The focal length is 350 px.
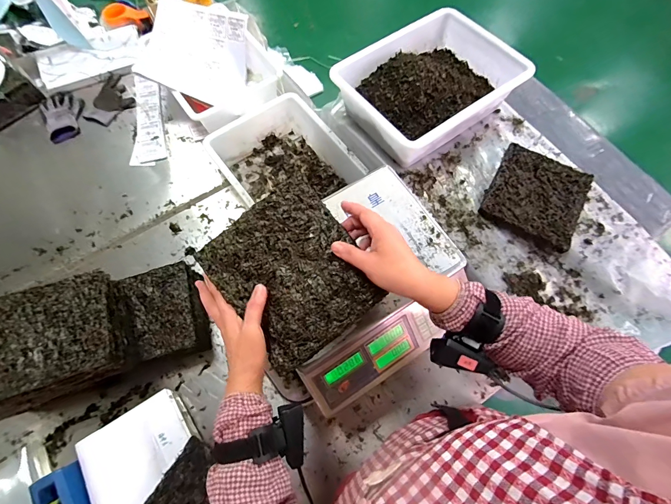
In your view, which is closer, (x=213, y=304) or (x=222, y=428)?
(x=222, y=428)

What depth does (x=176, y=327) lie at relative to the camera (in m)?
0.69

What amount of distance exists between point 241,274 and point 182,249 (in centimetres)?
46.6

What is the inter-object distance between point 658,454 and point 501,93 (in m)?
0.75

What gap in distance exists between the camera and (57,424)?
2.324 feet

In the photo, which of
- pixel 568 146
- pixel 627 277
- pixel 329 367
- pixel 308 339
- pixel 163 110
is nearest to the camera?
pixel 308 339

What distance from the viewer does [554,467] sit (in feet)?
0.81

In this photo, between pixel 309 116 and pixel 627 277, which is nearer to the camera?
pixel 627 277

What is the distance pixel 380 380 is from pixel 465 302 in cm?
27.0

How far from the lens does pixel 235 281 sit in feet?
1.49

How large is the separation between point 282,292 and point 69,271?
0.69 meters

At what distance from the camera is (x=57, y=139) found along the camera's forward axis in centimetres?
97.8

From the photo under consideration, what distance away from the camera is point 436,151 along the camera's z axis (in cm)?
77.8

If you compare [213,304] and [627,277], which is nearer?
[213,304]

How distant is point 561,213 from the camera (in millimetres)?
696

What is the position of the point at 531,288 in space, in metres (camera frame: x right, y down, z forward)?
(0.381, 0.070, 0.669)

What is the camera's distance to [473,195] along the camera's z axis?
739mm

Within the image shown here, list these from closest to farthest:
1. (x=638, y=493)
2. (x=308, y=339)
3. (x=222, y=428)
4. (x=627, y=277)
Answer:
(x=638, y=493) → (x=222, y=428) → (x=308, y=339) → (x=627, y=277)

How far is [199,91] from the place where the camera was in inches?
39.34

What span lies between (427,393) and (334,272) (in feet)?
1.48

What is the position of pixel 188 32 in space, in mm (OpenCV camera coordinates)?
(-421, -626, 986)

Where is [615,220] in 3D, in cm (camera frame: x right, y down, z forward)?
(58.2, -6.5, 71.6)

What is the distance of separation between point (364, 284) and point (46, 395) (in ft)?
2.08
